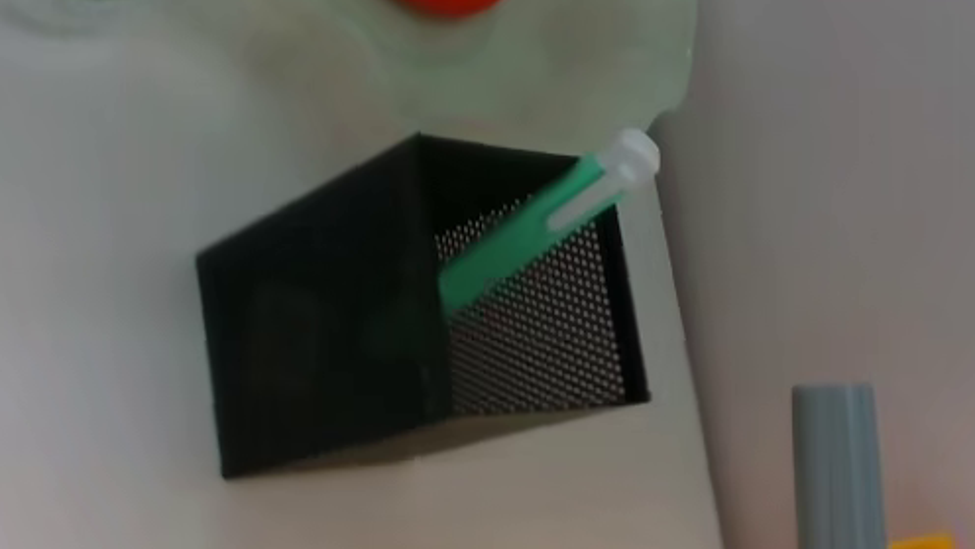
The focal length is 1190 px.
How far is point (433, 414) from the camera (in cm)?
28.4
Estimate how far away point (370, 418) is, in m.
0.302
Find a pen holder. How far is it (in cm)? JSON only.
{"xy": [339, 359], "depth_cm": 31.1}
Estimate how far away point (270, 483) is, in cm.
36.3
